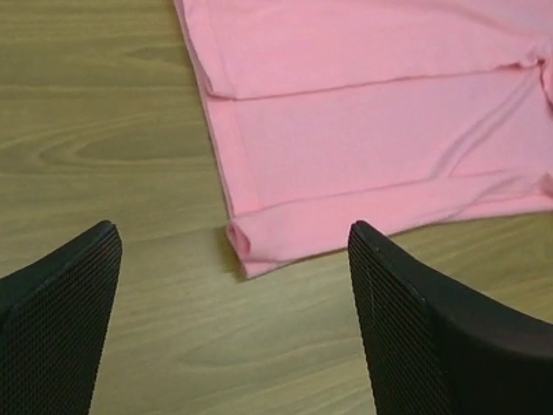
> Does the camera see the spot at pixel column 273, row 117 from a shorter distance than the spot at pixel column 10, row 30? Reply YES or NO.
NO
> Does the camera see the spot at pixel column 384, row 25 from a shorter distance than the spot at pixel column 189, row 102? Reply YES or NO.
NO
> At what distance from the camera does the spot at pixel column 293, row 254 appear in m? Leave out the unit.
0.393
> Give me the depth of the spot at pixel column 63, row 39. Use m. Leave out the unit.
0.373
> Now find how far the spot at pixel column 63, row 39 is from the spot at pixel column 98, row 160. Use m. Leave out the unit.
0.097
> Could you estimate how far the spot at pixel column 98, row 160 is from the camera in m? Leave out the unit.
0.357
